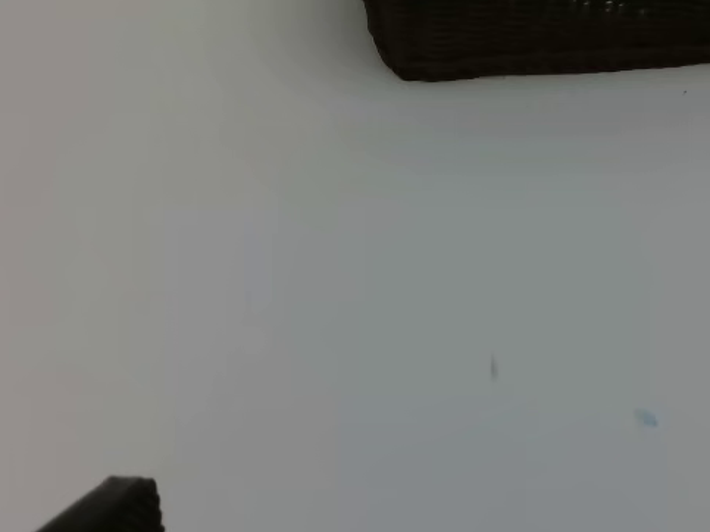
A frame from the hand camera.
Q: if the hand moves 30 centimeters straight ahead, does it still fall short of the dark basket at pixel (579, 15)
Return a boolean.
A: True
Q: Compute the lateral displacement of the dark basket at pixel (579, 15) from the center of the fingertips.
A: Right 7.5 centimeters.
